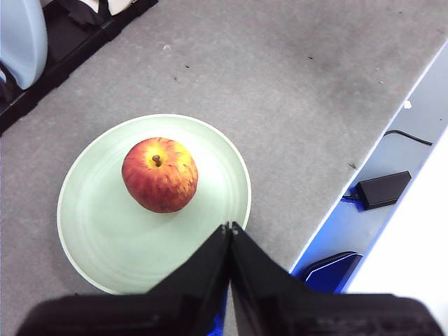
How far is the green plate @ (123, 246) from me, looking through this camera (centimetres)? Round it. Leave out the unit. 33
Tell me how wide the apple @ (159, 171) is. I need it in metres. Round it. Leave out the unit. 0.08
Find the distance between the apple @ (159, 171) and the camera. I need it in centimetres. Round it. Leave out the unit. 29
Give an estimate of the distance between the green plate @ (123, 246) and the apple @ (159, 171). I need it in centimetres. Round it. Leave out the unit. 10
